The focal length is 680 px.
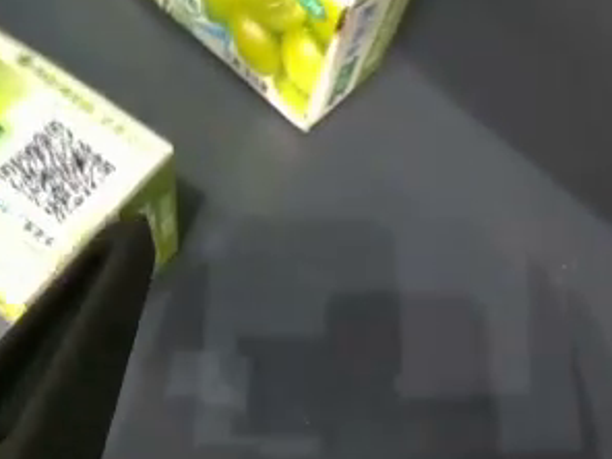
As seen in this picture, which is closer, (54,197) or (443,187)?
(54,197)

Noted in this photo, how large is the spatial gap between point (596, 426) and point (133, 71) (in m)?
0.17

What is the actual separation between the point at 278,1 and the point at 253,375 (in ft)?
0.31

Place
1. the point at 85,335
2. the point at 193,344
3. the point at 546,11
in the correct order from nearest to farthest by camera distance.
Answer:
the point at 85,335, the point at 193,344, the point at 546,11

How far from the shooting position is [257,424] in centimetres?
16.5

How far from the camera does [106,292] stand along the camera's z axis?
0.349 feet

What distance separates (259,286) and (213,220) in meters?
0.02

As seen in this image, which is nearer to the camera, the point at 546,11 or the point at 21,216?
the point at 21,216

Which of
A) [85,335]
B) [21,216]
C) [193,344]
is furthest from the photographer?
[193,344]

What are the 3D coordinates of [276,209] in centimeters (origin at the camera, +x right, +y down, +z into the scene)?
(-0.8, -0.5, 19.1)

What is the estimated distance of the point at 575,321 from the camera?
197mm

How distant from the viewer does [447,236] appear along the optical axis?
19.8cm

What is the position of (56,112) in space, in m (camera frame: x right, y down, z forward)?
(-0.045, -0.021, 0.127)

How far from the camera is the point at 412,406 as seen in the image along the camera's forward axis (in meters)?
0.17

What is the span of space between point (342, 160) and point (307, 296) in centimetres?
4.4

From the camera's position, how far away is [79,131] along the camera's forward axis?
12.7 centimetres

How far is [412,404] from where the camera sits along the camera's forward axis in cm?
17.6

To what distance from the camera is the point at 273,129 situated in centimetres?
19.9

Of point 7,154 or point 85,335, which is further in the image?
point 7,154

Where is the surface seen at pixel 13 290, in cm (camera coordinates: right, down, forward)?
(-4.9, 1.0, 11.6)

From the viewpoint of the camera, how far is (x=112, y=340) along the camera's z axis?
0.11 metres

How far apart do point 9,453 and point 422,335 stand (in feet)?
0.41
